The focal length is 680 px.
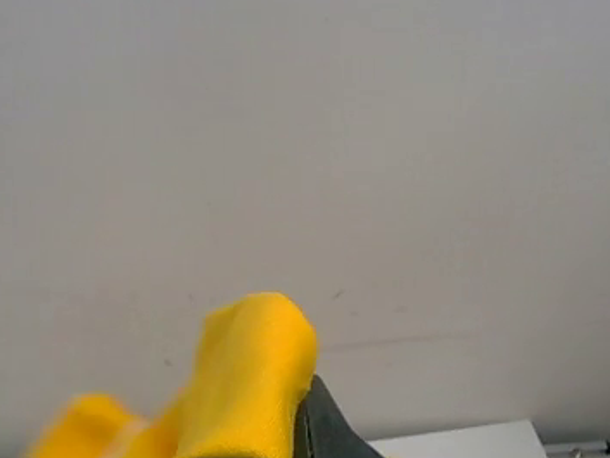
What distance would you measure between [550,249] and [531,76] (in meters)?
0.163

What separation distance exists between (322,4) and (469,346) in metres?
0.358

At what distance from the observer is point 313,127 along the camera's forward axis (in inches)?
19.80

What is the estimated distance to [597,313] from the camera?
0.634 metres

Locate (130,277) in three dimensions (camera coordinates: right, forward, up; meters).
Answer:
(-0.149, 0.575, -0.041)

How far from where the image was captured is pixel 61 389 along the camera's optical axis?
0.654 meters

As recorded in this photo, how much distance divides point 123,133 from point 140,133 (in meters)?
0.012

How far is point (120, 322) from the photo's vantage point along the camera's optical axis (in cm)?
60.5

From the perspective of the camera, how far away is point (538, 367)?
675mm

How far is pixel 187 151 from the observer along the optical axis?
507mm

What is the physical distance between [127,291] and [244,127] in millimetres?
187

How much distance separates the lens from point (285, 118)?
1.630 ft

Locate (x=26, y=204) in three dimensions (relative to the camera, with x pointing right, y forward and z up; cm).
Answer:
(-21.6, 52.6, 1.8)

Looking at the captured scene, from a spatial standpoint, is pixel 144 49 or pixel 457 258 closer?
pixel 144 49

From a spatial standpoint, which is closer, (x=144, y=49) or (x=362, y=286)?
(x=144, y=49)

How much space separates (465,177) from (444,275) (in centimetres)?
10.0

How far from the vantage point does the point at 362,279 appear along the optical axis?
59.1 cm

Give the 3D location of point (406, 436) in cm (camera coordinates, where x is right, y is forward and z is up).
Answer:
(11.1, 73.0, -22.7)

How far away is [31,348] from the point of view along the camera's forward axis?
2.028ft

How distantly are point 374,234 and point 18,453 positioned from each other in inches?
18.20
